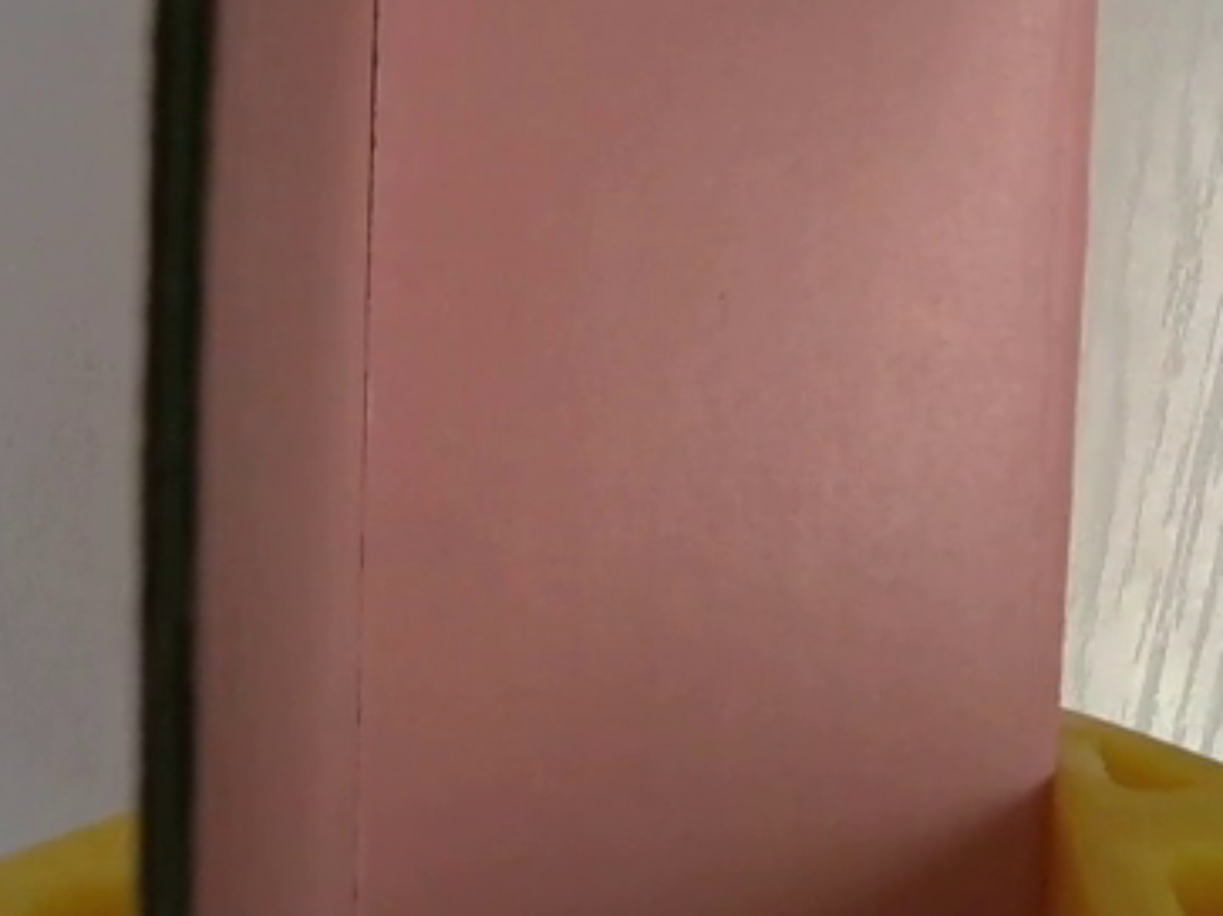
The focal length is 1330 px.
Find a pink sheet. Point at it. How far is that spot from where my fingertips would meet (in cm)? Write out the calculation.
Where the fingertips would meet: pixel (705, 789), depth ≈ 9.3 cm
Pink sheet: pixel (695, 702), depth ≈ 6.9 cm
Ahead = object depth - fingertip depth = 6.9 - 9.3 = -2.4 cm
Right of the fingertips ≈ -0.1 cm
Down from the fingertips ≈ -1.3 cm
Total distance = sqrt(ahead^2 + right^2 + down^2) = sqrt((-2.4)^2 + (-0.1)^2 + (-1.3)^2) = 2.7 cm
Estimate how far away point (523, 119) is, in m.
0.068
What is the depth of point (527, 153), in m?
0.068
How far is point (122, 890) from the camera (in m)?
0.068
